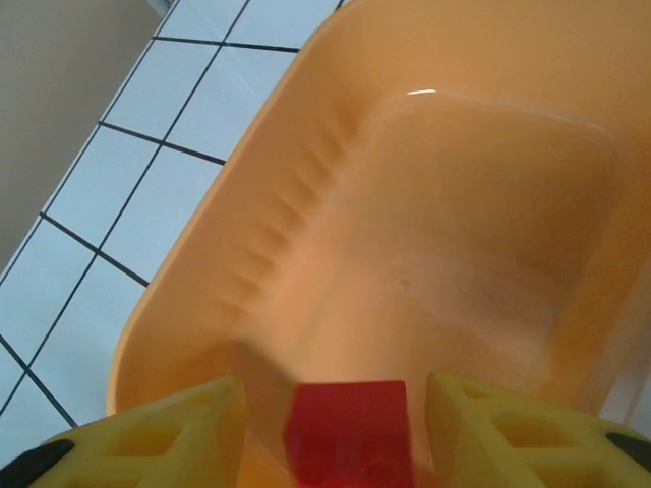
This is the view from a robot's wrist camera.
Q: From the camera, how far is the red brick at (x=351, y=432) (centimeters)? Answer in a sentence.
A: It's roughly 9.6 centimetres from the lens.
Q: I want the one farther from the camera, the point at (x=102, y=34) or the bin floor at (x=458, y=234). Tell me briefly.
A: Farther: the point at (x=102, y=34)
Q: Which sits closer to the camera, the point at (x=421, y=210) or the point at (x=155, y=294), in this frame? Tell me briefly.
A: Looks like the point at (x=155, y=294).
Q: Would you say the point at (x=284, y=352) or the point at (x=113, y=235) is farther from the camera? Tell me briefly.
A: Probably the point at (x=113, y=235).
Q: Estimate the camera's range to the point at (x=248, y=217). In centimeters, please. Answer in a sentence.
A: It's 20.1 centimetres away.
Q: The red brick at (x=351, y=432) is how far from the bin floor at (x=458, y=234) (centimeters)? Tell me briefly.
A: Close to 12.5 centimetres.
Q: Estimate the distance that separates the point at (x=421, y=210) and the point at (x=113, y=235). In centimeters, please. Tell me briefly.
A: roughly 23.8 centimetres
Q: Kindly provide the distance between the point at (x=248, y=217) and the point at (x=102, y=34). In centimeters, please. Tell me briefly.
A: About 36.7 centimetres apart.
